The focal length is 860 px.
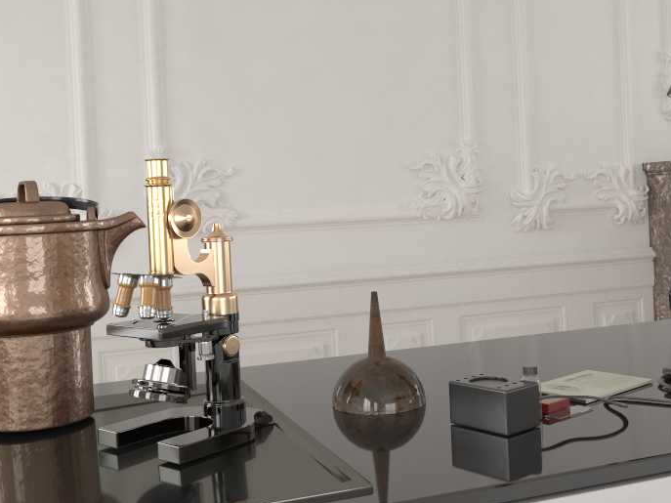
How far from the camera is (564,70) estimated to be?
13.6ft

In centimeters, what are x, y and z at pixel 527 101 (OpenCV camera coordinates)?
(91, -71, 404)

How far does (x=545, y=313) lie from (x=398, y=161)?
1.04 meters

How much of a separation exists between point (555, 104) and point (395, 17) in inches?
36.0

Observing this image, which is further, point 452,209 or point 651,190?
point 651,190

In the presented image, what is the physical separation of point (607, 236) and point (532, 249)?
43cm

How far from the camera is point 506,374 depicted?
1.15 m

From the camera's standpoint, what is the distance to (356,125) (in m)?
3.79

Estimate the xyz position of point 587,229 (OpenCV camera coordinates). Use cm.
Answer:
(124, -11, 421)

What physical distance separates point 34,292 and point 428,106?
10.2 ft

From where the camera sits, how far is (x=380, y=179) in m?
3.84

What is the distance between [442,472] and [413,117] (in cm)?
322

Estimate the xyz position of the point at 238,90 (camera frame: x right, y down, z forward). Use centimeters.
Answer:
(-41, -68, 361)

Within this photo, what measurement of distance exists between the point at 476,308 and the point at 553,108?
3.40 ft

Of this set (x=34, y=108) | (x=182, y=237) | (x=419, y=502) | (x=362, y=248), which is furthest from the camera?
(x=362, y=248)

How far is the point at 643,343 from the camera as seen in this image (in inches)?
52.4

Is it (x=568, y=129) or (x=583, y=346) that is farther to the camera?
(x=568, y=129)

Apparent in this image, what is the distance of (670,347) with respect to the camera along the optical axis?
1288mm

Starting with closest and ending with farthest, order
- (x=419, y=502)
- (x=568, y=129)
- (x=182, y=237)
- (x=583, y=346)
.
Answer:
(x=419, y=502) → (x=182, y=237) → (x=583, y=346) → (x=568, y=129)

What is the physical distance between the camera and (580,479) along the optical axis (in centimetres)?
75

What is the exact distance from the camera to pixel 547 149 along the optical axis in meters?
4.12

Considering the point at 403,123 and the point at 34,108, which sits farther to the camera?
the point at 403,123

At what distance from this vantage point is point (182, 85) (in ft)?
11.6
